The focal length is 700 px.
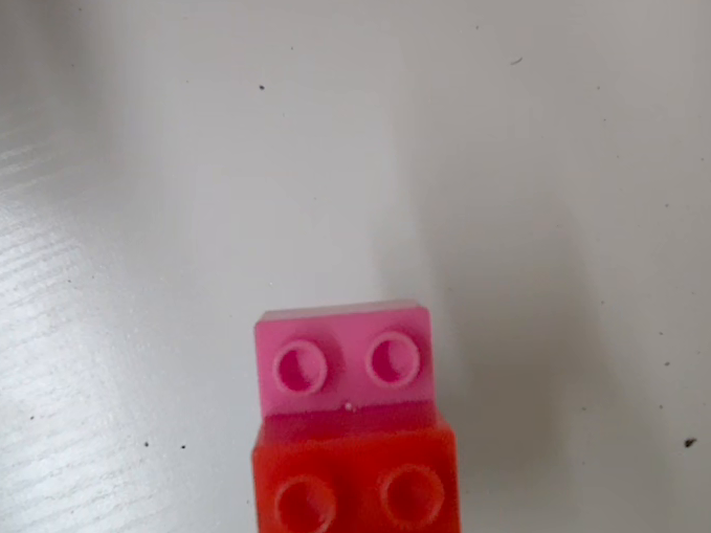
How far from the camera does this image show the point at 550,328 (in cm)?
22.7

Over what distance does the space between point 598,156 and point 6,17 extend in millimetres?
183

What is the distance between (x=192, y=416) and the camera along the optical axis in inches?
8.59

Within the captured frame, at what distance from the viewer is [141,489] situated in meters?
0.218

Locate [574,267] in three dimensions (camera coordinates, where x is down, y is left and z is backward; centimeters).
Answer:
(0.1, -7.0, -22.7)

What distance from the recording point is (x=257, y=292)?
0.717 ft

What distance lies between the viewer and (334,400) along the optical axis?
11.1 centimetres

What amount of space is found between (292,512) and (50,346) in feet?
0.474

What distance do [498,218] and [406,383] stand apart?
0.124m

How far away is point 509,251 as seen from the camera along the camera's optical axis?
22.5cm

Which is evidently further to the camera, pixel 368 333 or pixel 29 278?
pixel 29 278

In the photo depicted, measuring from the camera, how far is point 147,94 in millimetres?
214

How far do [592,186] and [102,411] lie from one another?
0.167 metres

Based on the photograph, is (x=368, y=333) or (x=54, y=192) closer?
(x=368, y=333)

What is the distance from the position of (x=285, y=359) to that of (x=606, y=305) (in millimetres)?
148

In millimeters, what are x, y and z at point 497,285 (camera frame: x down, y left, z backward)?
(6, -45, -225)

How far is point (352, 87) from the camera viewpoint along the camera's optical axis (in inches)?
8.63

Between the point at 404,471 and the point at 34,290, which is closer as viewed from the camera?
the point at 404,471

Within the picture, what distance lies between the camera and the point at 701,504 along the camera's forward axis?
23.3 cm

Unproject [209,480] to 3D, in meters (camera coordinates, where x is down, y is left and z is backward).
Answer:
(0.064, 0.046, -0.219)

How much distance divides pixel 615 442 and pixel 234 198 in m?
0.143
